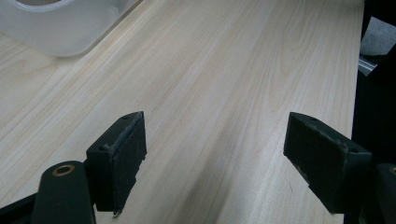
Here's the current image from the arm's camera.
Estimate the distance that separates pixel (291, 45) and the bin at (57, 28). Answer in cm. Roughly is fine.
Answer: ~20 cm
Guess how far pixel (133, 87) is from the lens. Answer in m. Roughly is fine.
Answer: ~0.16 m
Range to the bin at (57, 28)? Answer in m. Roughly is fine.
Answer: ~0.13 m
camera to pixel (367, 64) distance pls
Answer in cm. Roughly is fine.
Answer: ~115 cm
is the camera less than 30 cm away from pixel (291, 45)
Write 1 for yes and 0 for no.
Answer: 1
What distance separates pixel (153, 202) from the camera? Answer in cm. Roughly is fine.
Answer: ~13 cm
